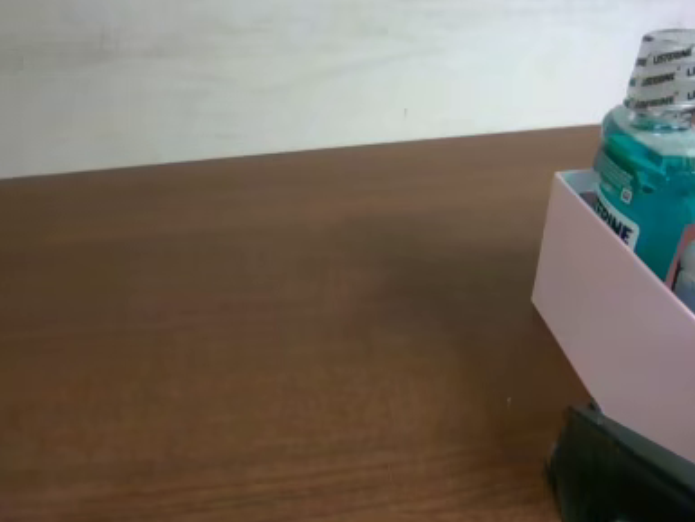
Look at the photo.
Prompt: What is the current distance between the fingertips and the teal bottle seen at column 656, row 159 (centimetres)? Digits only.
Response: 24.0

